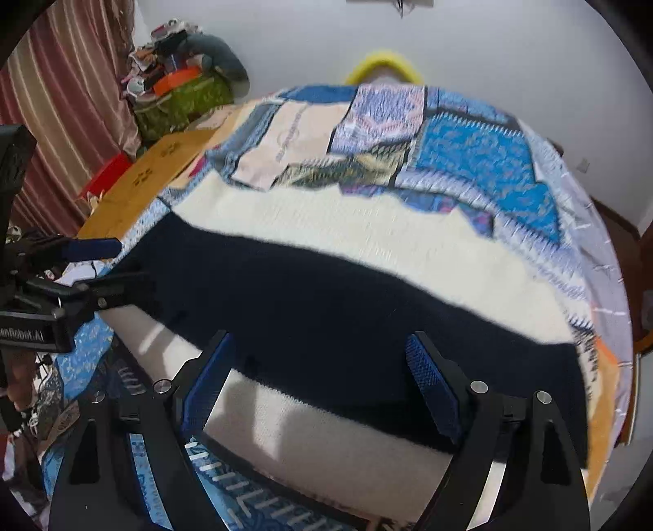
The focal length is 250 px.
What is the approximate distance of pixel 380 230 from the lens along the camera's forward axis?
0.659 feet

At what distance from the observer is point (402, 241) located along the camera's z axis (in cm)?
19.1

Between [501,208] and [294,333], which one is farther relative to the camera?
[501,208]

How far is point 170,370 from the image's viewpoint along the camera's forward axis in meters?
0.148

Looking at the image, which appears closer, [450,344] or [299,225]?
[450,344]

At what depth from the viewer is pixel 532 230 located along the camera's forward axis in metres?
0.247

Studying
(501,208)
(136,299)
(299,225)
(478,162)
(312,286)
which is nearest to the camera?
(136,299)

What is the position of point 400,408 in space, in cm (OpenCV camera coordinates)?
(4.5, 7.5, 11.8)

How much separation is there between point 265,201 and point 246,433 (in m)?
0.211

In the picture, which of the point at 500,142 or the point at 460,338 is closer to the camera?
the point at 460,338

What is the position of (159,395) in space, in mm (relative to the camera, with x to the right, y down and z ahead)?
(-52, 41, 63)

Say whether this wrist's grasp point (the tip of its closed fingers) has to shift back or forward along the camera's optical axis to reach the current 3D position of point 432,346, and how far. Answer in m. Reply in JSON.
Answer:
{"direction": "back", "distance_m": 0.031}

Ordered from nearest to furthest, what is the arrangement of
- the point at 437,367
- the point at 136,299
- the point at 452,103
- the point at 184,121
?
the point at 437,367, the point at 136,299, the point at 452,103, the point at 184,121

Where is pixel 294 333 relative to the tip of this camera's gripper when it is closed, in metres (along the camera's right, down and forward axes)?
(-0.016, 0.002, 0.024)

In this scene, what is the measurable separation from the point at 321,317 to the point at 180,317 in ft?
0.354

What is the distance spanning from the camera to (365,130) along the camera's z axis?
43.3 cm

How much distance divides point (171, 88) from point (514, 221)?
157.5 centimetres

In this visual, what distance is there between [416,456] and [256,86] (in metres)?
1.787

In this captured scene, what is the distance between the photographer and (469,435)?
0.048 m

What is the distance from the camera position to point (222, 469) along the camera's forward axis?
4.31 inches

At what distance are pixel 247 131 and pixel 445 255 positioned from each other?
1.713 ft

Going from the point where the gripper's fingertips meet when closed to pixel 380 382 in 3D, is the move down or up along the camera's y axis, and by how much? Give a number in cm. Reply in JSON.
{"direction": "down", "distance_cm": 2.6}

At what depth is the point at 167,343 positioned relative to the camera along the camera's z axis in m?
0.160

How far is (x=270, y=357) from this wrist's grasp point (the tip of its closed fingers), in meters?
0.038

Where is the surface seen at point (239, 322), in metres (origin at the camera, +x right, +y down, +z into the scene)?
(-0.054, 0.034, 0.163)

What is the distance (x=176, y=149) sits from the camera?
634 millimetres

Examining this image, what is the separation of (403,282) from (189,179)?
0.481 metres
